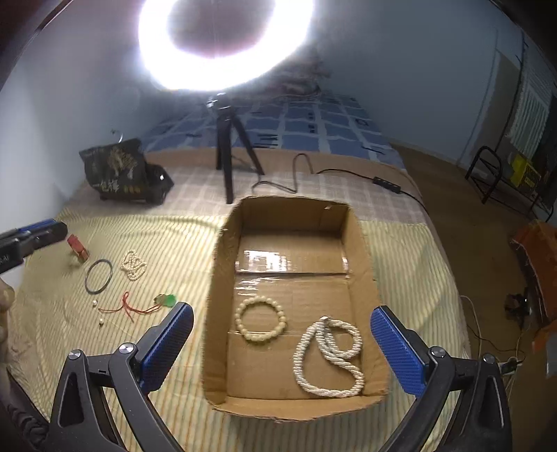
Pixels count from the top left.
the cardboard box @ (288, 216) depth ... 31.5 cm
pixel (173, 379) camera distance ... 19.3 cm
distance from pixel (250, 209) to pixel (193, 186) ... 19.5 cm
